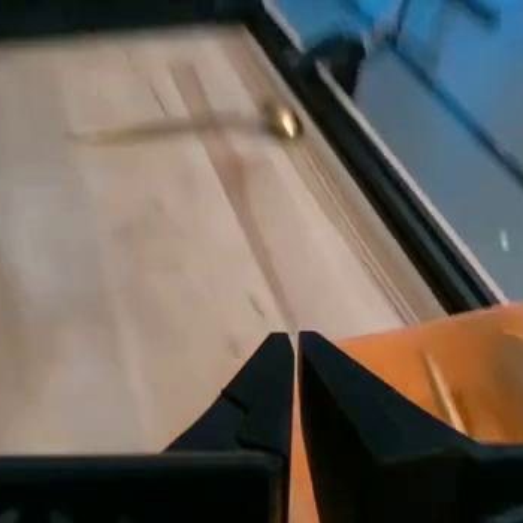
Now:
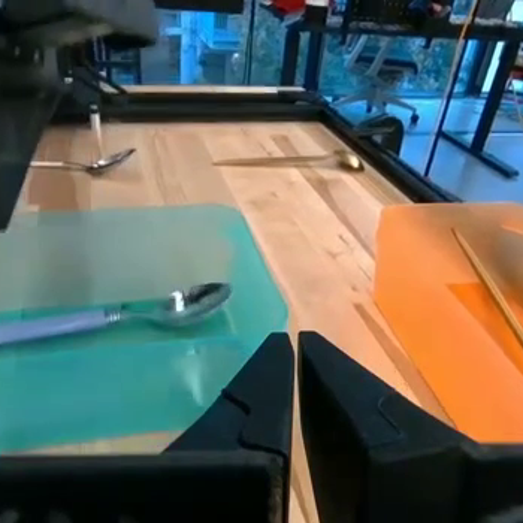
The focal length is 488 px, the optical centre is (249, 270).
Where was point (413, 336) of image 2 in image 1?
out of view
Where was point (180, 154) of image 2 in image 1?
[21, 121]
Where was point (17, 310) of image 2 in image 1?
out of view
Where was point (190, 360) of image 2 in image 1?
out of view
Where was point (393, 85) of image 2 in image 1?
out of view
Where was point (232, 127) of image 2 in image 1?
[113, 49]
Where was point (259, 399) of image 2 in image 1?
on the gripper
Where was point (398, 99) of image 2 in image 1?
out of view
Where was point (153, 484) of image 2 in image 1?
on the gripper
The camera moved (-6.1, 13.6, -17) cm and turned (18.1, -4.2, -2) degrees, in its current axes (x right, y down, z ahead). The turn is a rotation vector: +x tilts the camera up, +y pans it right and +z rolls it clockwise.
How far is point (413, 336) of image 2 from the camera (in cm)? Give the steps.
Match in image 1: out of view, so can't triangulate
Depth by eye ≈ 30.1 cm
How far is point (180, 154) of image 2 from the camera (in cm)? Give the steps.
Match in image 1: (21, 121)
Lens distortion: small
Corrected for the turn = (21, 121) rotated by (-18.1, 4.2, 2) degrees = (75, 275)
Shift in y = 275 - 154 = 121 px
Pixels from centre = 275 - 270 = 5 px
Depth = (focal length × move down - pixels from centre × move ahead) / shift = (488 × 13.6 - 5 × (-17)) / 121 = (6636.8 - (-85)) / 121 = 6721.8 / 121 = 55.6 cm
